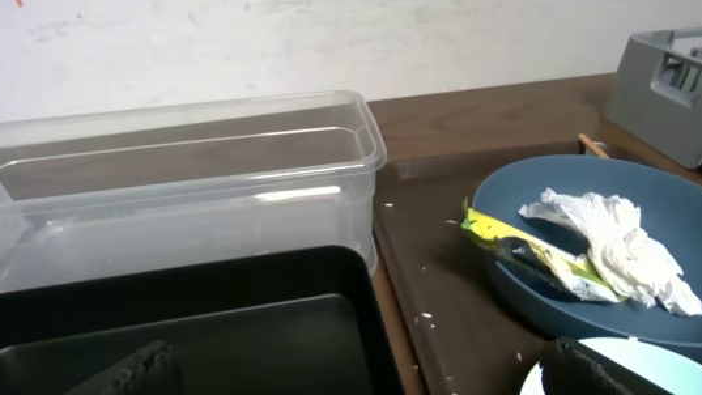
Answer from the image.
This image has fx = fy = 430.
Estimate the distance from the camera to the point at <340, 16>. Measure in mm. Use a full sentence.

The point at <340, 16> appears at a camera distance of 555 mm.

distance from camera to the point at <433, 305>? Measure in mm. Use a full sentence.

The camera depth at the point at <433, 305> is 303 mm.

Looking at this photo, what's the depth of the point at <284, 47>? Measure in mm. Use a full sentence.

Measured from the camera, the point at <284, 47> is 560 mm away.

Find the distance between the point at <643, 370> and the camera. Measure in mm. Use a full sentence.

The z-distance from the camera to the point at <643, 370> is 210 mm.

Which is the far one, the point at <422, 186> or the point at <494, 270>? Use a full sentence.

Out of the point at <422, 186> and the point at <494, 270>, the one further from the camera is the point at <422, 186>.

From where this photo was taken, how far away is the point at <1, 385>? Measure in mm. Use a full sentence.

Measured from the camera, the point at <1, 385> is 262 mm away.

